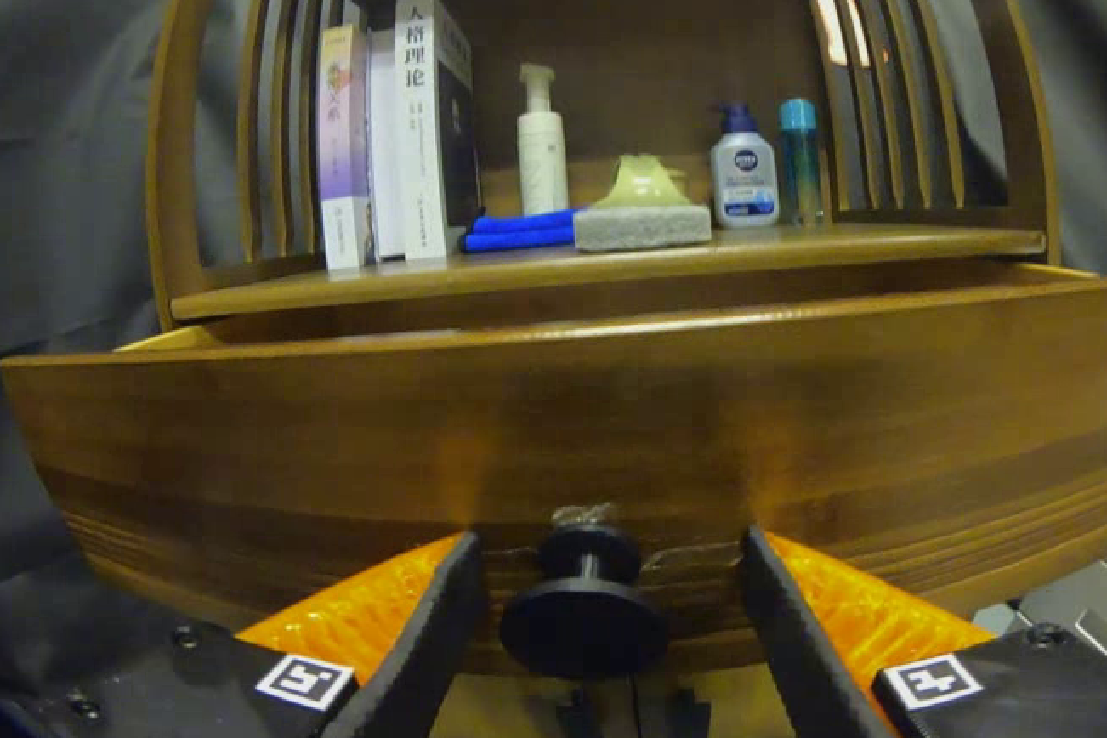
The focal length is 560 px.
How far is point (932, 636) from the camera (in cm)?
8.1
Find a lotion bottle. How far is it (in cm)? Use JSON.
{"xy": [538, 123], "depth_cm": 47.5}
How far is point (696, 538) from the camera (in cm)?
14.6
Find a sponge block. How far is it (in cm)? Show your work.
Position in the image: (606, 225)
Edge pixels: (573, 229), (709, 226)
Span in pixels = sqrt((709 - 573)**2 + (229 - 226)**2) = 136 px
Real span ~ 7.0 cm
Distance = focal length * real span / span in pixels = 560 * 7.0 / 136 = 28.8 cm
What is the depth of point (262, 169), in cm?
38.5
